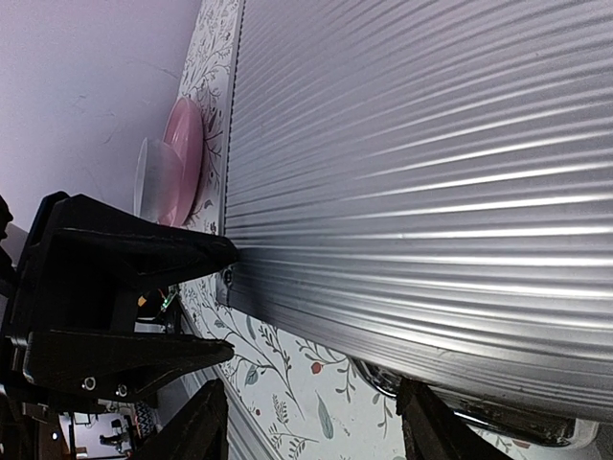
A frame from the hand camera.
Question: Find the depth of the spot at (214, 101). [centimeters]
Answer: Somewhere near 37.6 cm.

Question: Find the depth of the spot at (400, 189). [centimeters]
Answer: Somewhere near 6.7 cm.

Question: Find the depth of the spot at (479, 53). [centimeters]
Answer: Somewhere near 5.1 cm.

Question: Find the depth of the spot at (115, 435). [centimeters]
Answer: Somewhere near 282.6 cm.

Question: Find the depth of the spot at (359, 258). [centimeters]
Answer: Somewhere near 7.6 cm.

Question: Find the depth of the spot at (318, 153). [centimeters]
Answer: Somewhere near 9.1 cm.

